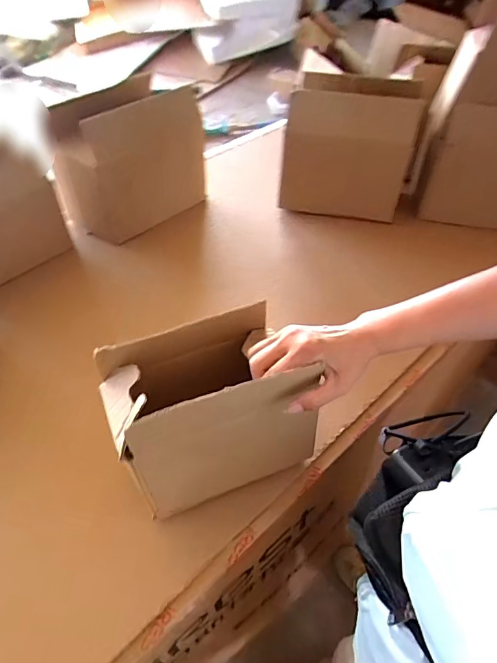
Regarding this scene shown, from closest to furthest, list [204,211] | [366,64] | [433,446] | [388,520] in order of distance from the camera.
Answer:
[388,520] < [433,446] < [204,211] < [366,64]

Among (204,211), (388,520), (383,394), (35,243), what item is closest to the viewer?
(388,520)

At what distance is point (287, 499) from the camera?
0.52m

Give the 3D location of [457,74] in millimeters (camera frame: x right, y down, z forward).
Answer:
(329, -404, 686)

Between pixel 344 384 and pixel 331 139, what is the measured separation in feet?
1.83

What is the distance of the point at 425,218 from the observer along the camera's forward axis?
34.78 inches

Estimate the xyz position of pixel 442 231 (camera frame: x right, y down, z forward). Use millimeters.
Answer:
(404, -209, 905)

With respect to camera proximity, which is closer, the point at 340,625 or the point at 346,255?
the point at 346,255

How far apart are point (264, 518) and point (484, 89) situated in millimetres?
751

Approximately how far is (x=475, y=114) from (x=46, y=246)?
0.78 m

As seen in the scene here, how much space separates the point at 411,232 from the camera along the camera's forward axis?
0.90 m

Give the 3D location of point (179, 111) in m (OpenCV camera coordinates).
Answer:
(-0.124, -0.397, 0.783)

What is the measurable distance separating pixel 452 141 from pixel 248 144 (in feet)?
1.66

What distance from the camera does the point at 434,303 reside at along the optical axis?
0.43 meters

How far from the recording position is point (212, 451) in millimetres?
442

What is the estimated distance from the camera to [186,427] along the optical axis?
1.288ft

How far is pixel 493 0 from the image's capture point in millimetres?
710

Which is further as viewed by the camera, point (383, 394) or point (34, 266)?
point (34, 266)

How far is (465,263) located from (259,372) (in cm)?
73.1

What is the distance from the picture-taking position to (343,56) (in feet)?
3.46

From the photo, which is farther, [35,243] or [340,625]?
[340,625]

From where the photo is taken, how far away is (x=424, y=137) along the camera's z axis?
2.572ft

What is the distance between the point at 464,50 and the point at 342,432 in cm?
62.2
